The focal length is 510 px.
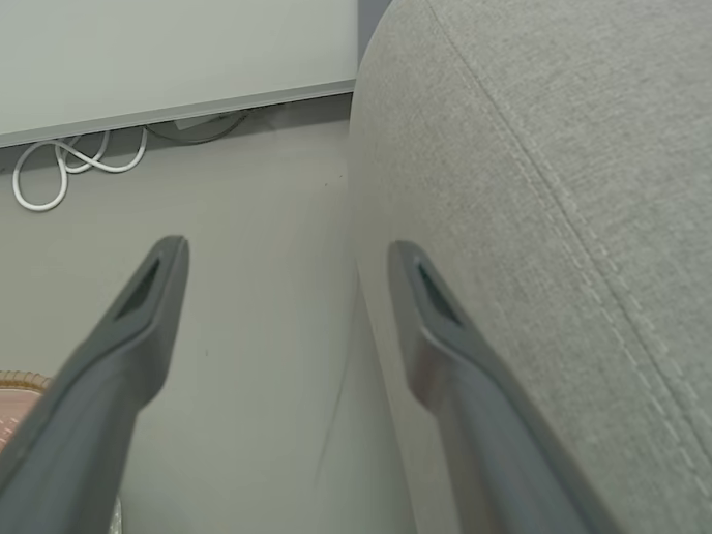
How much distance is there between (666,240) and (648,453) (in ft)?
0.203

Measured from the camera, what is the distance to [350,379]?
512mm

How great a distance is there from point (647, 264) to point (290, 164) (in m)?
0.593

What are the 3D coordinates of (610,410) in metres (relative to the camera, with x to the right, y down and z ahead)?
(0.070, 0.039, 0.151)

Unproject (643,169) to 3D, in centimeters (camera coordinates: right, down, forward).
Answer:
(9.5, -3.3, 17.6)

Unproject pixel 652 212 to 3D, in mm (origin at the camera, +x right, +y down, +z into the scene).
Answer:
(92, -17, 166)

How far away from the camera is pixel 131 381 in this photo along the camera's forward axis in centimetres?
7.6

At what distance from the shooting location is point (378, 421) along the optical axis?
1.597ft

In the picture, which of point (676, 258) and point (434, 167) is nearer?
point (676, 258)

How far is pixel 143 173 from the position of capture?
0.692m

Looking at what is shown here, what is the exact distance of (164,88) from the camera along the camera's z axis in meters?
0.634

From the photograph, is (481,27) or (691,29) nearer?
(691,29)

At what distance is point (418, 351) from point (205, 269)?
0.536 meters

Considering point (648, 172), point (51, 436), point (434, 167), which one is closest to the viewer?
point (51, 436)

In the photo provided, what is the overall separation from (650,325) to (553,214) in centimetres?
4.9

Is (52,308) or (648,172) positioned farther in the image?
(52,308)

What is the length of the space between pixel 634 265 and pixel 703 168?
4.2 centimetres

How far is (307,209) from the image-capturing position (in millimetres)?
652

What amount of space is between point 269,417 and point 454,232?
1.087 feet

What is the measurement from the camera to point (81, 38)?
21.78 inches

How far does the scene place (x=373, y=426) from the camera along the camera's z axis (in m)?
0.483

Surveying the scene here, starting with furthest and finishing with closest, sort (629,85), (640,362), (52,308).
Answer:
1. (52,308)
2. (629,85)
3. (640,362)

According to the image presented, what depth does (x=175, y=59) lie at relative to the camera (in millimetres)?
606
